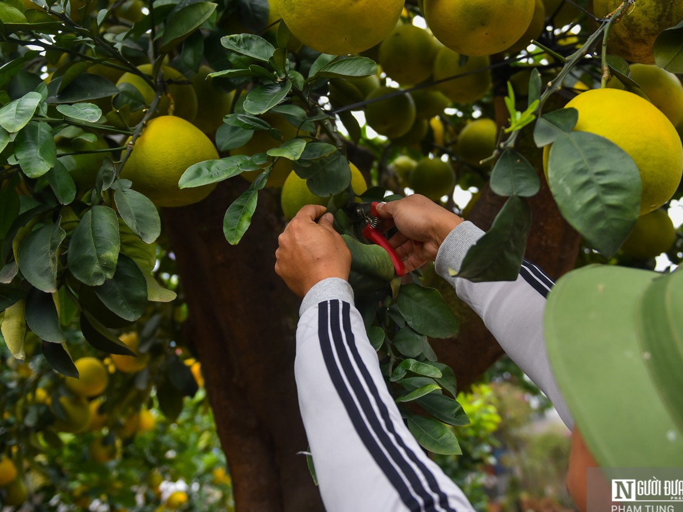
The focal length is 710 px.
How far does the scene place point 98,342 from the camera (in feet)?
3.72

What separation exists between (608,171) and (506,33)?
0.46 meters

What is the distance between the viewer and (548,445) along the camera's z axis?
12.1 m

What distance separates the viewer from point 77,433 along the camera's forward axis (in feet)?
8.95

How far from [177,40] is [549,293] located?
0.74 m

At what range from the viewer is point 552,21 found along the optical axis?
1485 millimetres

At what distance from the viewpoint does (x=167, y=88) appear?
1.28 metres

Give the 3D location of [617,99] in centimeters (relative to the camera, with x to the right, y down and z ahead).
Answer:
(32, -18, 80)

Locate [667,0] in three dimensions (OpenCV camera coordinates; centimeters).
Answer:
(50, -39, 104)

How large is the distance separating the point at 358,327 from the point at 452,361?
0.77 m

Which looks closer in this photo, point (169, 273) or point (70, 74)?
point (70, 74)

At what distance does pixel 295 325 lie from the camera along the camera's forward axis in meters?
1.74

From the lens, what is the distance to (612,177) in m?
0.68

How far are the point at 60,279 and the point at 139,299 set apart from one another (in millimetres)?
116

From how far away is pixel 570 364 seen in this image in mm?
709

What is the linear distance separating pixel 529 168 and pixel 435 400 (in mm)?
390

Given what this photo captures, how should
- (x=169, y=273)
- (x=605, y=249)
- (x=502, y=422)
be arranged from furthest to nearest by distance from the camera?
1. (x=502, y=422)
2. (x=169, y=273)
3. (x=605, y=249)

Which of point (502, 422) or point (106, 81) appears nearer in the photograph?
point (106, 81)

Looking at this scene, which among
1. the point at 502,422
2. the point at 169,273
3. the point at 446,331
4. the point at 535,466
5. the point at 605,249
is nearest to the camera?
the point at 605,249

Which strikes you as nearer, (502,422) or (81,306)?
(81,306)

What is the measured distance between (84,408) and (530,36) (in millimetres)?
1999

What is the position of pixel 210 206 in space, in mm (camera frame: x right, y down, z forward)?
(-311, -118, 1714)

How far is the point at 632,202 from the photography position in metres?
0.67
